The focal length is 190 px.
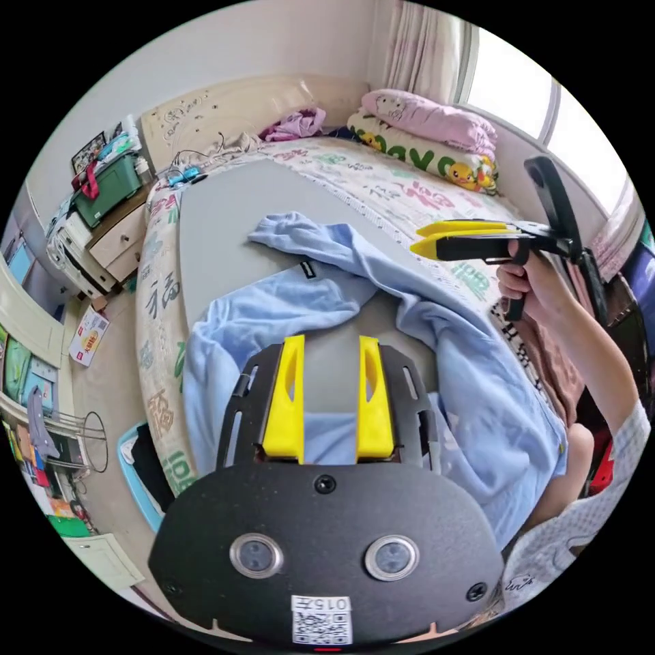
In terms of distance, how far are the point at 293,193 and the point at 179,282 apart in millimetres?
459

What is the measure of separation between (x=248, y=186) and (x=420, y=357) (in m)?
0.83

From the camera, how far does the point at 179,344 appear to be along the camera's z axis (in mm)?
306

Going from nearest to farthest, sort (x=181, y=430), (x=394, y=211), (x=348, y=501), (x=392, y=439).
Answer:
(x=348, y=501), (x=392, y=439), (x=181, y=430), (x=394, y=211)

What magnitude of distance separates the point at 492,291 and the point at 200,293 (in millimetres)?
684

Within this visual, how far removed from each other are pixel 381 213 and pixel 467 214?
444 millimetres

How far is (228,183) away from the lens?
0.61 m

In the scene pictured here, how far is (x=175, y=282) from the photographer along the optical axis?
0.38 metres

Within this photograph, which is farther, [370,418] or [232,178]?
[232,178]

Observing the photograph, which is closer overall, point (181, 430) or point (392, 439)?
point (392, 439)

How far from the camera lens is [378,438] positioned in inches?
2.52

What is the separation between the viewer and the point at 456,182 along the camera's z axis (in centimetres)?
74.7

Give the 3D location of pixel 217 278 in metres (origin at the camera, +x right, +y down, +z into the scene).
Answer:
(-0.243, -0.118, 0.361)

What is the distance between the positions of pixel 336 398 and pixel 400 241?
0.41 metres

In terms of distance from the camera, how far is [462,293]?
14.55 inches

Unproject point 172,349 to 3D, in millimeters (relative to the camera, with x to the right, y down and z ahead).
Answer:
(-316, 32, 303)

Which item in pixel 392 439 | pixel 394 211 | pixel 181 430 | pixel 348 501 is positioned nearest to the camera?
pixel 348 501

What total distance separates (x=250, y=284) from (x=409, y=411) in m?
0.36

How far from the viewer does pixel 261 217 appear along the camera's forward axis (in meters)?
0.47

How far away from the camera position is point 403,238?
440mm

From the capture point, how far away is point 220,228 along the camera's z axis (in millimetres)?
447

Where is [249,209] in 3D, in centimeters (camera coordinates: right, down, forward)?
(-25.3, -38.5, 49.1)

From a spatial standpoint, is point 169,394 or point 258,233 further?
point 258,233
